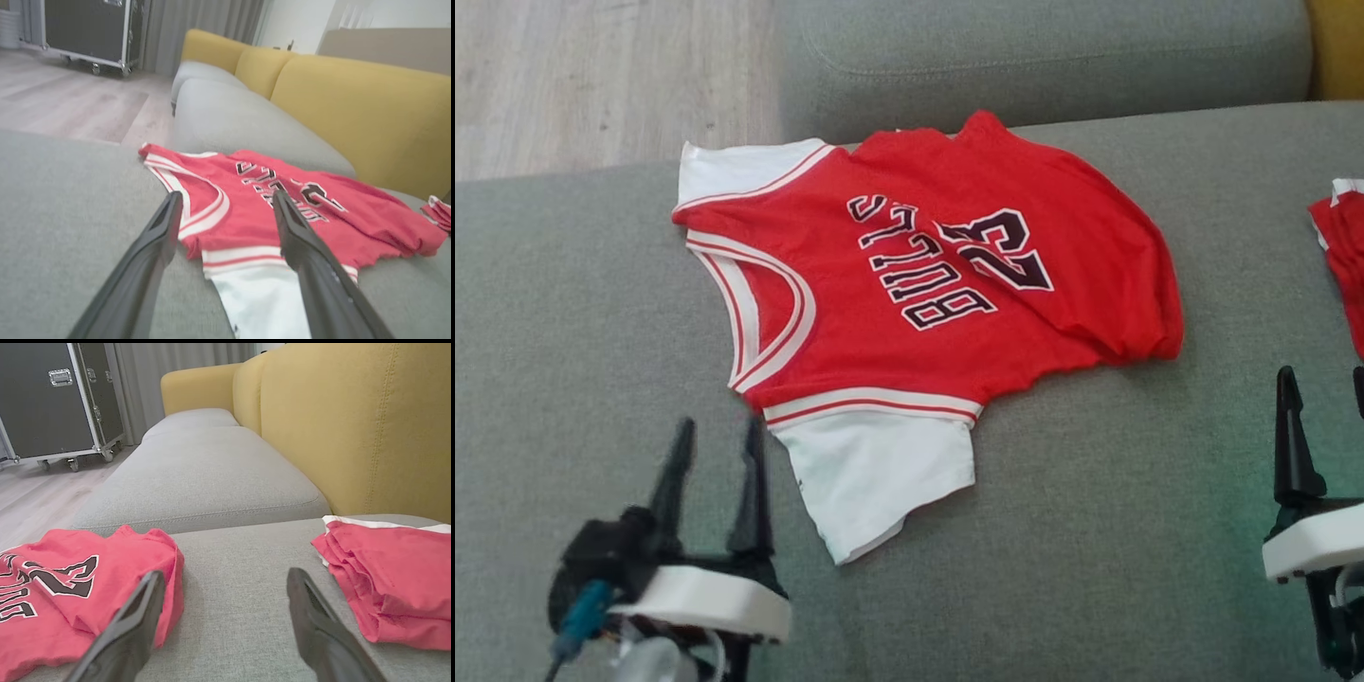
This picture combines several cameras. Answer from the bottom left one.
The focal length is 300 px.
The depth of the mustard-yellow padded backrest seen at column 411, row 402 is 501 mm.
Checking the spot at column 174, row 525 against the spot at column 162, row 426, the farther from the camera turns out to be the spot at column 162, row 426.
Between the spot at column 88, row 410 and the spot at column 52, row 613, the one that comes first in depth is the spot at column 52, row 613.
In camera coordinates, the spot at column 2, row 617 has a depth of 264 mm.
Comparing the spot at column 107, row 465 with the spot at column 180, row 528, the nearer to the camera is the spot at column 180, row 528.
